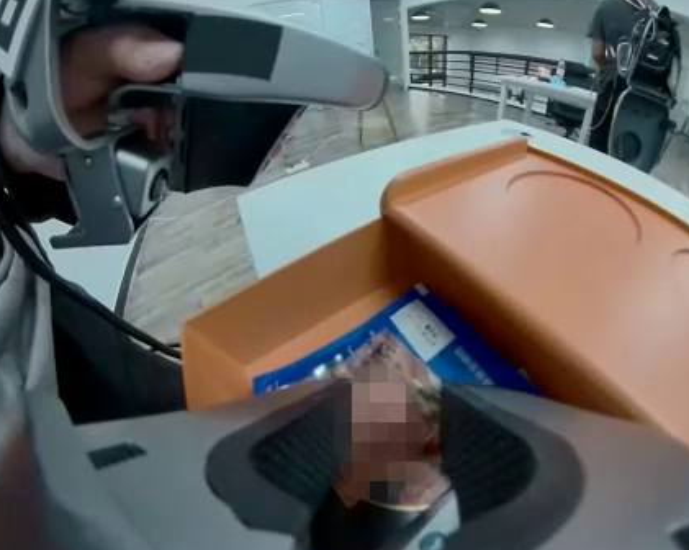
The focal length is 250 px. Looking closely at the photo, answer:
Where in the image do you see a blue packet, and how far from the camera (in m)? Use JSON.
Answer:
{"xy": [437, 334], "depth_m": 0.116}

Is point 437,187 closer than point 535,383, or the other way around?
point 535,383

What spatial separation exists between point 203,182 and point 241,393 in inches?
4.73

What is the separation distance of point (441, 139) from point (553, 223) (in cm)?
35.9

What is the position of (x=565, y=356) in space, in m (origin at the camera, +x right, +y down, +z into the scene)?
(0.066, 0.027, 0.056)

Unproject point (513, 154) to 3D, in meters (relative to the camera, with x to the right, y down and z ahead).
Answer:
(0.117, -0.087, 0.137)

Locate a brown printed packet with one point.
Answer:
(382, 477)

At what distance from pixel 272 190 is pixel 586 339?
1.142ft

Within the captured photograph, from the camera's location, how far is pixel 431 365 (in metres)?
0.108

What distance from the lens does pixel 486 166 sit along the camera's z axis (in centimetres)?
13.1

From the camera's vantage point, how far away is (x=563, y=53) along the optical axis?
86.01 inches

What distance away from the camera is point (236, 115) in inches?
4.18

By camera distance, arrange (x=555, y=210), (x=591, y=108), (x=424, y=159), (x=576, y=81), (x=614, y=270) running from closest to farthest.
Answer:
(x=614, y=270) < (x=555, y=210) < (x=424, y=159) < (x=591, y=108) < (x=576, y=81)

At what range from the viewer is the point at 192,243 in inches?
68.06

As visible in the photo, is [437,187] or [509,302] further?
[437,187]

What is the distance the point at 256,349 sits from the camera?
5.79 inches

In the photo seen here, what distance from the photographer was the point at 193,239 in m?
1.756

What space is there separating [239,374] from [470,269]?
13.7 centimetres

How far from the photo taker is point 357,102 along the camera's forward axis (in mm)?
86

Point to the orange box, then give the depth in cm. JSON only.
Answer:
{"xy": [226, 324], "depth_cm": 13.1}
